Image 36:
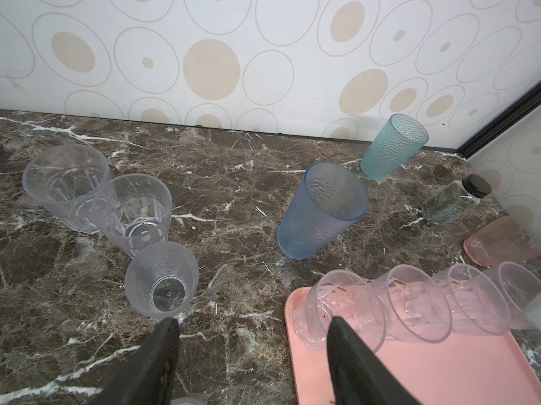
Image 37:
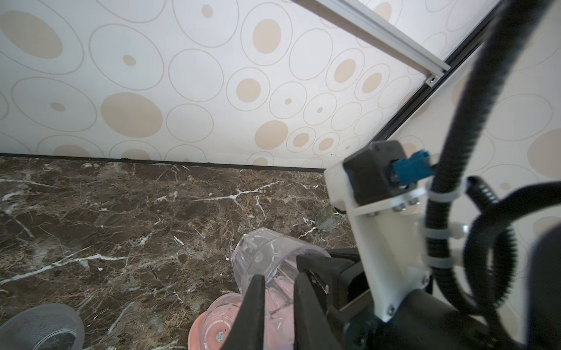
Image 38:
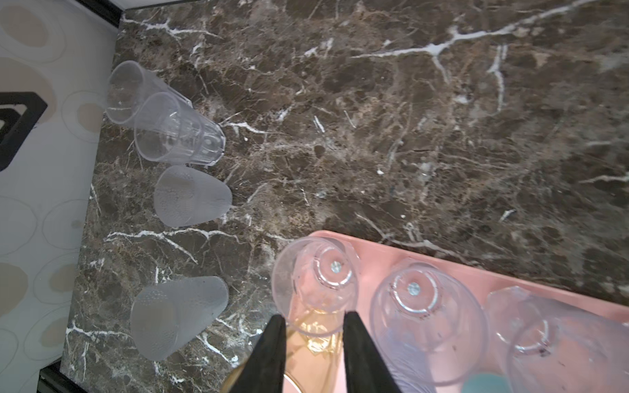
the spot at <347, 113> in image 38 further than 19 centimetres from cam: yes
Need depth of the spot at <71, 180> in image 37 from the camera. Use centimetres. The z-distance from the camera to the spot at <71, 180> in image 37 is 37.9 centimetres.
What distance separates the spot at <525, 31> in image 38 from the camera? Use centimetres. The camera depth at the spot at <525, 31> in image 38 is 24.6 centimetres.
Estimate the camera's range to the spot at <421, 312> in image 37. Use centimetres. The image puts the spot at <421, 312> in image 37 at a depth of 10.9 centimetres.
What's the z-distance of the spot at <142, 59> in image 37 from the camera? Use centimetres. The distance between the lens and the spot at <142, 59> in image 37 is 34.9 centimetres.
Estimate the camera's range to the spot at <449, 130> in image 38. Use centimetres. From where the picture was taken, the spot at <449, 130> in image 38 is about 26.5 centimetres away.
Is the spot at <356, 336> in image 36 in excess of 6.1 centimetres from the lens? yes
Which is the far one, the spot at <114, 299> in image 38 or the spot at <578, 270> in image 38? Given the spot at <114, 299> in image 38 and the spot at <578, 270> in image 38, the farther one from the lens is the spot at <114, 299> in image 38.
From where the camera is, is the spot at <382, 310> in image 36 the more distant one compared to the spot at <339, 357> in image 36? yes
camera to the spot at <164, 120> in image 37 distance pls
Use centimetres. The depth of the spot at <164, 120> in image 37 is 44.6 centimetres.
